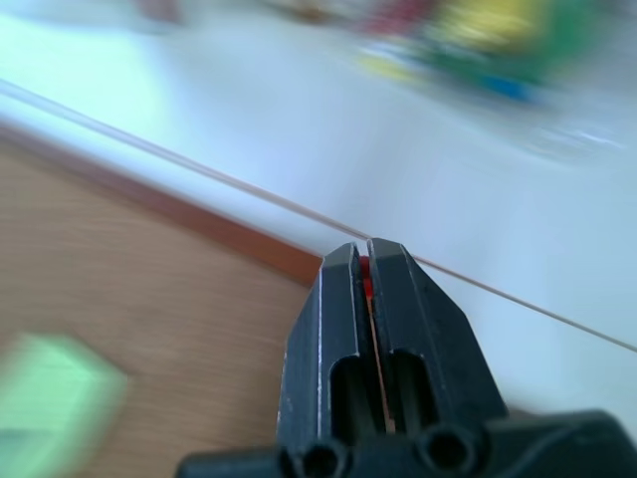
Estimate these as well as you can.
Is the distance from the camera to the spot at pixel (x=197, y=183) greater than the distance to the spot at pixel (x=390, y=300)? yes
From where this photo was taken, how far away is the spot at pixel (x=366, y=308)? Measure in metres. 0.076 m
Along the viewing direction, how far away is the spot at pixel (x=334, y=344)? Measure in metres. 0.066 m
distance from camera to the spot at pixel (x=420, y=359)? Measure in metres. 0.062 m
